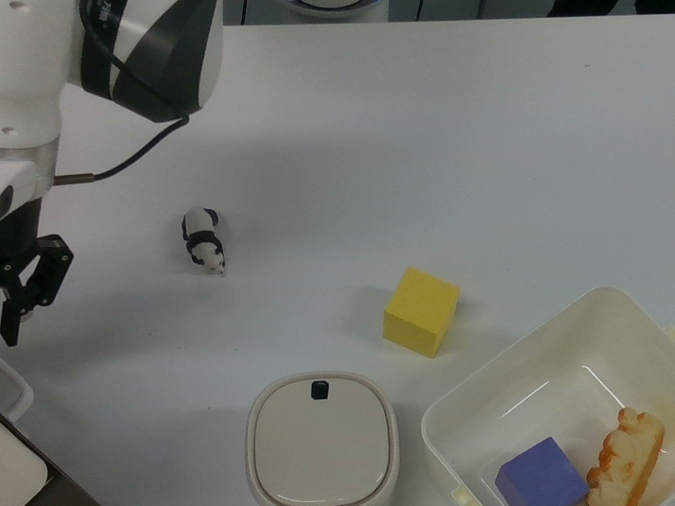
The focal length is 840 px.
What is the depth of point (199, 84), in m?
0.626
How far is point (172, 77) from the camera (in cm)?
60.8
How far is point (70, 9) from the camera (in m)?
0.538
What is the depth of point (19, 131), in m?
0.565
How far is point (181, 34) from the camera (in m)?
0.602
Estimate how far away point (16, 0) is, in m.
0.507
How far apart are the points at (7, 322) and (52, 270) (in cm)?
7.1
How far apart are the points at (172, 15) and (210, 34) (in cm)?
2.9
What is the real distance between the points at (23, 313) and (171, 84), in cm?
25.2
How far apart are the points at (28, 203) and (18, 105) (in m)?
0.096
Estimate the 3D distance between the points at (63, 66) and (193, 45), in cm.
9.4
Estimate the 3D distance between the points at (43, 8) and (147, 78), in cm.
10.0
